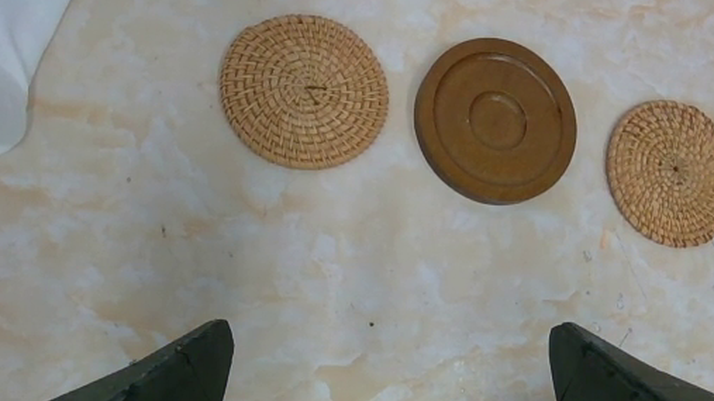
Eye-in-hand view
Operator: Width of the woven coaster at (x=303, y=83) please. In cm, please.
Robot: roughly 9.9 centimetres
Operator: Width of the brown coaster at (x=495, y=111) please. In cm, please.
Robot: roughly 10.8 centimetres
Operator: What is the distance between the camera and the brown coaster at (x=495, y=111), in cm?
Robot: The depth is 35.4 centimetres.
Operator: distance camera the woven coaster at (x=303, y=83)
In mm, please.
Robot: Somewhere near 327 millimetres.
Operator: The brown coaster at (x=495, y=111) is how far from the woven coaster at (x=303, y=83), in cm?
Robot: ~12.3 centimetres
